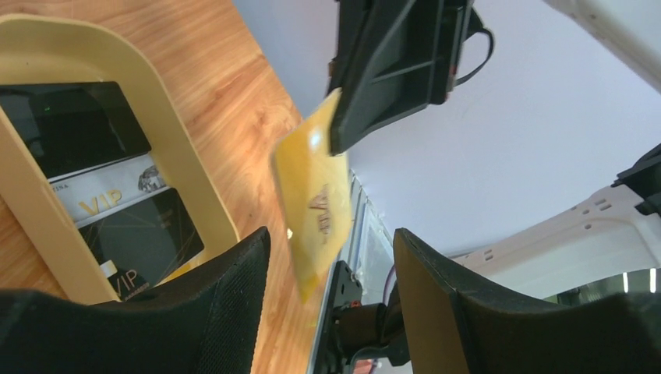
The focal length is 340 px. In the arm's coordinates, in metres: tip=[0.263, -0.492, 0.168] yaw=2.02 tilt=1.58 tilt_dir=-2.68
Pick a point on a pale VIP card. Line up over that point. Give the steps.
Pale VIP card: at (120, 183)
Spot straight below the gripper: (321, 236)
Gap right in the image ≈ -0.041 m
Gap up in the image ≈ 0.063 m
Image right, in the arm's axes = (cos(yaw), sin(yaw)) = (cos(2.02), sin(2.02)) = (-0.434, 0.901)
Image up, in the arm's axes = (-sin(yaw), cos(yaw)) = (-0.901, -0.434)
Move = gap right · image right + gap up · image up = -0.041 · (-0.434, 0.901) + 0.063 · (-0.901, -0.434) = (-0.039, -0.064) m
Goal = tip + move = (0.263, -0.492) + (-0.039, -0.064) = (0.224, -0.556) m
Distance to move = √((-0.039)² + (-0.064)²) = 0.075 m
Lined up before moving (within 0.02 m)? 0.075 ≥ 0.02, so no
